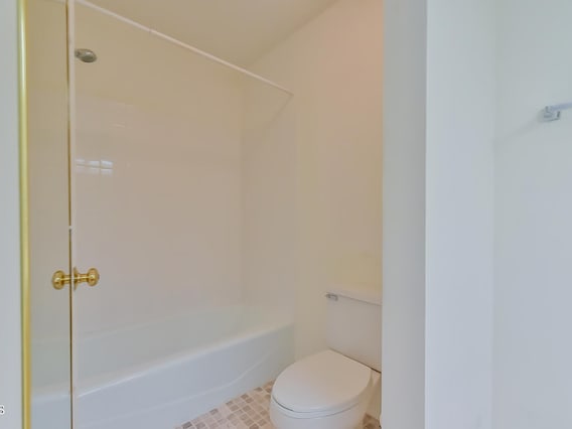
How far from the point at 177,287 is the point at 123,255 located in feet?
1.55

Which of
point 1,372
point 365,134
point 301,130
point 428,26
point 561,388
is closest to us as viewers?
point 1,372

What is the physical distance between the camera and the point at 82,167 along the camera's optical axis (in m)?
1.84

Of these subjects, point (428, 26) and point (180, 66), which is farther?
point (180, 66)

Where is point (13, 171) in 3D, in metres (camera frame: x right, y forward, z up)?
(-0.49, 0.51, 0.08)

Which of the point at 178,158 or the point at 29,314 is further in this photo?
the point at 178,158

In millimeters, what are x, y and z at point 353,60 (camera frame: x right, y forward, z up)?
(411, 1630, 922)

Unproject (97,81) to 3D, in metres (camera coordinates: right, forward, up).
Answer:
(-1.27, 1.88, 0.90)

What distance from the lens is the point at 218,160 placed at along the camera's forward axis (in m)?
2.42

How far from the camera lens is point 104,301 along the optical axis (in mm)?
1918

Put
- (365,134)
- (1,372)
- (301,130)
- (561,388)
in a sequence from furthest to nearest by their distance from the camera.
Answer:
1. (301,130)
2. (365,134)
3. (561,388)
4. (1,372)

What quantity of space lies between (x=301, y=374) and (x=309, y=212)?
0.98 metres

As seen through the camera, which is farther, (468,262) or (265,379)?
(265,379)

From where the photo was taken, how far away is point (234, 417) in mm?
1556

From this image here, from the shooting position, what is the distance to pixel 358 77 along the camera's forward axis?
63.6 inches

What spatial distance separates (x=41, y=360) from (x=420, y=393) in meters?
0.98

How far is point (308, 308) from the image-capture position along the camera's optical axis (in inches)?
73.5

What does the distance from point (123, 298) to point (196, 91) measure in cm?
171

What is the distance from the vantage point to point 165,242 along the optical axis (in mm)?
2157

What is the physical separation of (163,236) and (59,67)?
1.44 meters

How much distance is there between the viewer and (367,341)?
1.41 metres

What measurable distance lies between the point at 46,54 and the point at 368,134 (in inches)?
55.2

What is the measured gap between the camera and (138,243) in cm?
205
